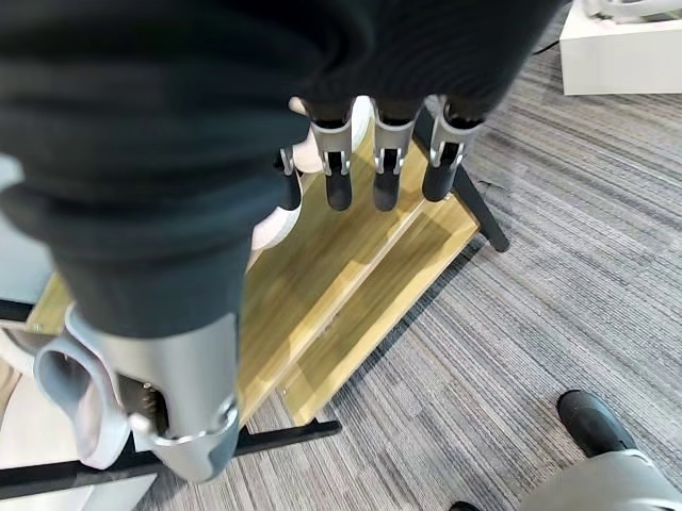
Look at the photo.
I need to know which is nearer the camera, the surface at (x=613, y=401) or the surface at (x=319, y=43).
The surface at (x=319, y=43).
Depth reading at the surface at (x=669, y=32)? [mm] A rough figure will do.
About 444 mm.
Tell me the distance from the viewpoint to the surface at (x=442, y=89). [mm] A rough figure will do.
About 65 mm.
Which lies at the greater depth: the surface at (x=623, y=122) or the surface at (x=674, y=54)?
The surface at (x=623, y=122).
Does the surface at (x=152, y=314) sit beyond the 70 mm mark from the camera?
Nope.
